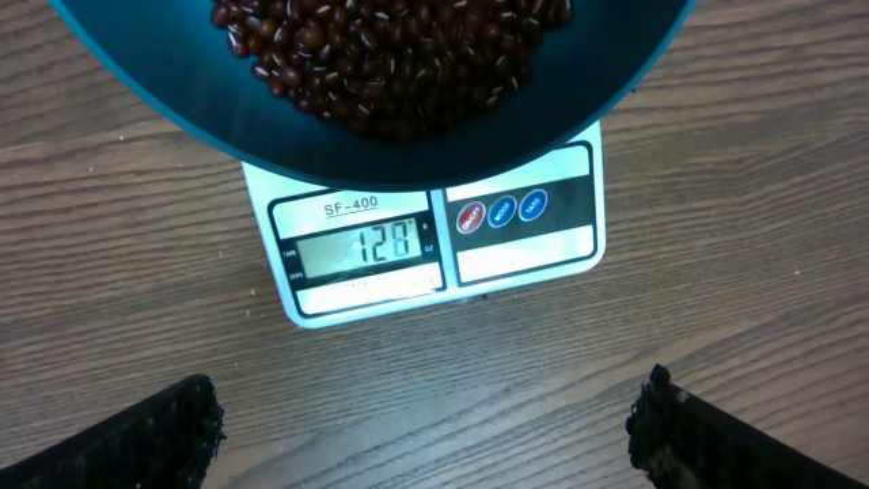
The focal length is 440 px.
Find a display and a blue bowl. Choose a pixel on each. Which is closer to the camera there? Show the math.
Display: pixel (378, 243), depth ≈ 19.5 cm
Blue bowl: pixel (155, 40), depth ≈ 11.6 cm
Comparison: 11.6 < 19.5
Answer: blue bowl
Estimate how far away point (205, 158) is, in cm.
19.7
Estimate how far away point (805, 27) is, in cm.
21.6
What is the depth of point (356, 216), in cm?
18.9
